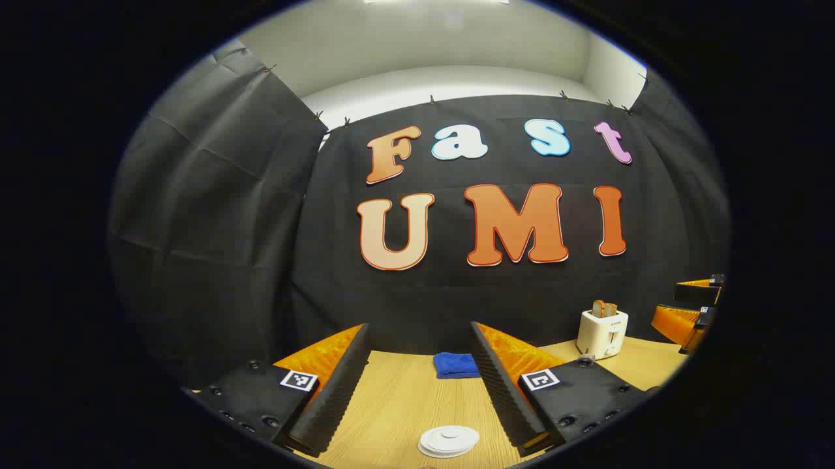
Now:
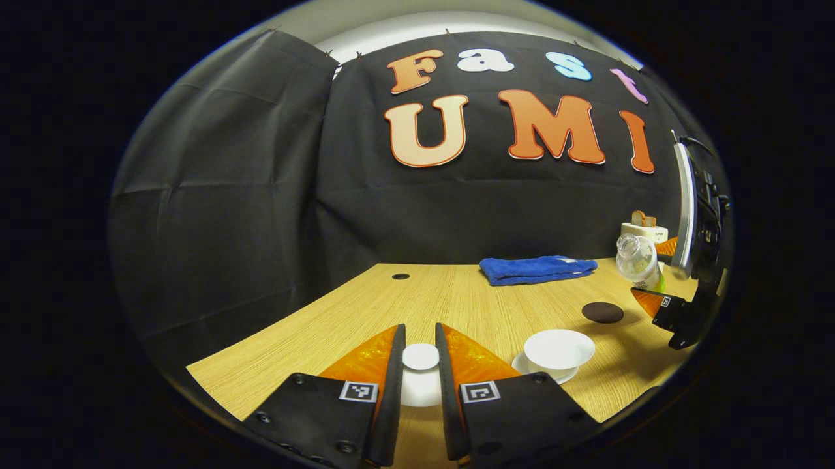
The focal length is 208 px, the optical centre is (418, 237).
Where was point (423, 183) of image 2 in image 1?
[387, 284]
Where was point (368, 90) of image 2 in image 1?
[347, 172]
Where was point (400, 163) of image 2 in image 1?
[367, 263]
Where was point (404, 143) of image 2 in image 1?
[372, 244]
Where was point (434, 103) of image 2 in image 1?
[403, 201]
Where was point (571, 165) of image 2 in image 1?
[531, 266]
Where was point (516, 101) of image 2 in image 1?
[480, 201]
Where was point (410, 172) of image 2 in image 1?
[376, 272]
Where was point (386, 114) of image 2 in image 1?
[358, 208]
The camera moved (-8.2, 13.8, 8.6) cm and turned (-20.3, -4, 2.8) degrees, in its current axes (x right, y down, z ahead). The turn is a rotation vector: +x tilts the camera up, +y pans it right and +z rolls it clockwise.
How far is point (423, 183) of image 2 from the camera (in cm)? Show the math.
Same point in image 1: (387, 284)
Lens distortion: too large to triangulate
Depth ≈ 71.0 cm
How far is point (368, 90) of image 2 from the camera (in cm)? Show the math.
Same point in image 1: (347, 172)
Lens distortion: too large to triangulate
Depth ≈ 71.0 cm
